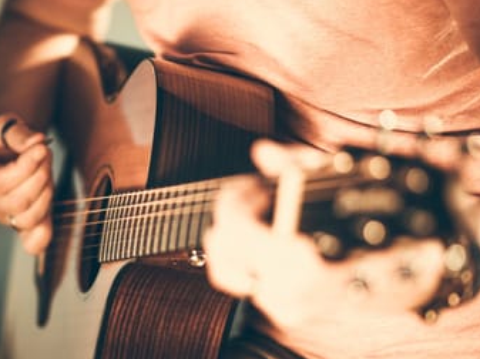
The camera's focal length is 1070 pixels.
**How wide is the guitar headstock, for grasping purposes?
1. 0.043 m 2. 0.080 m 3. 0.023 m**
2.

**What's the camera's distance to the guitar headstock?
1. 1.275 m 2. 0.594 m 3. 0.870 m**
3.

